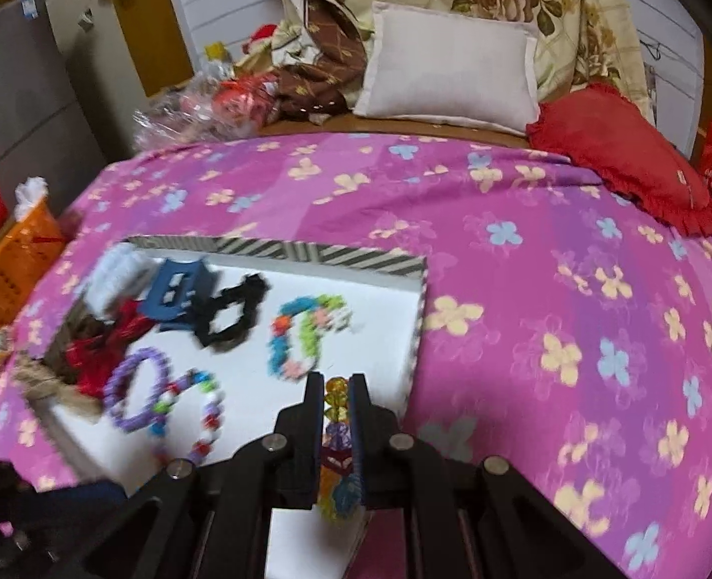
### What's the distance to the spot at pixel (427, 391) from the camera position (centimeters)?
17.9 cm

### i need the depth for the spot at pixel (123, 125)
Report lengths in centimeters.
108.7 cm

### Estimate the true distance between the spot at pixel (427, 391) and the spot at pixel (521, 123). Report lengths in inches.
23.1 in

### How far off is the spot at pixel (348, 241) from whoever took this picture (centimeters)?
27.7 cm

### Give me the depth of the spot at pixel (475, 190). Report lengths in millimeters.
296 mm

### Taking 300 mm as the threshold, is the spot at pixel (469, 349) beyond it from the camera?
no

